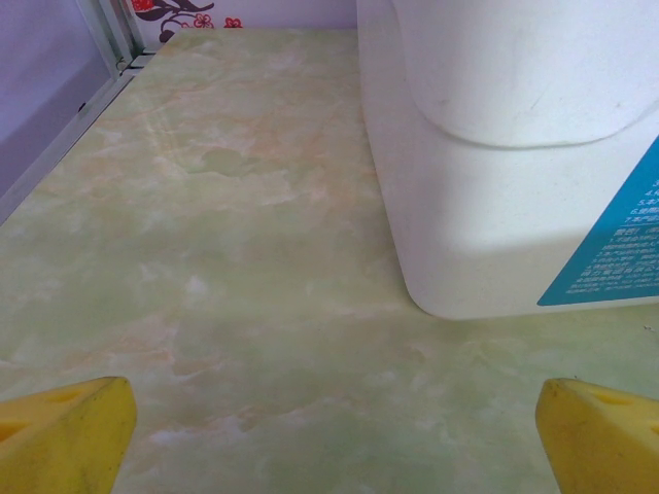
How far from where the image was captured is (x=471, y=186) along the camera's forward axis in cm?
11.2

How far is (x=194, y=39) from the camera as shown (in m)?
0.398

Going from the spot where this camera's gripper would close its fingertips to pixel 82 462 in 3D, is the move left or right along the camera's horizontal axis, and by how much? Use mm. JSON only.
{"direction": "left", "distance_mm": 48}

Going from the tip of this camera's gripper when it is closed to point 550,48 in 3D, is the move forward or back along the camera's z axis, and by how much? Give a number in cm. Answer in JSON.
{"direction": "back", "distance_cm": 1.8}

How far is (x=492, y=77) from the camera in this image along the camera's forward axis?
0.277 ft

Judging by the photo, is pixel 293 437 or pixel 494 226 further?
pixel 293 437

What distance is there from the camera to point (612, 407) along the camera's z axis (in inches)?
2.94

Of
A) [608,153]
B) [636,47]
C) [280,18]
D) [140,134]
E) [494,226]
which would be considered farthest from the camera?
[280,18]

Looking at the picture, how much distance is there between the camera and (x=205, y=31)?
41.0 cm

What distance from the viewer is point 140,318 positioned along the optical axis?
0.191 m

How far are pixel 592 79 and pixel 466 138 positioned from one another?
0.090 ft

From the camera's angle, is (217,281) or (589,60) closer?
(589,60)

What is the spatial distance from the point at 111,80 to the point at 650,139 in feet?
1.516

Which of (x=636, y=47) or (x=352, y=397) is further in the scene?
(x=352, y=397)

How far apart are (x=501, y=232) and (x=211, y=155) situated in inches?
8.07

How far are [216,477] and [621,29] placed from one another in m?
0.172

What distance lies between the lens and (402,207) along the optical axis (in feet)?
0.556

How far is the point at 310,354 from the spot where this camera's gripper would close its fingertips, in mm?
83

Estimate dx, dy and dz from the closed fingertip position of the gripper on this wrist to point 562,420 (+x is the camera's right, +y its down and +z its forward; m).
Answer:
(0.048, 0.007, -0.011)

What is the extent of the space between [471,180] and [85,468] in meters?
0.110

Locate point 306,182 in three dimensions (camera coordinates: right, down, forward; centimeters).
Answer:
(-1.4, -3.9, 24.9)

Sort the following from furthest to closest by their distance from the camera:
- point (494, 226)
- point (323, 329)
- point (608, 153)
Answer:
point (323, 329) > point (494, 226) > point (608, 153)

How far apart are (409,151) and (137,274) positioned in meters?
0.152

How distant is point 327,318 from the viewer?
7.35 inches

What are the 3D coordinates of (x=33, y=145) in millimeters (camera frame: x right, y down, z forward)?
(-254, -87, 344)

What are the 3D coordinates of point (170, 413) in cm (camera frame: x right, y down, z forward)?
(-6.4, 6.7, 16.2)

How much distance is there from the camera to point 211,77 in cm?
34.5
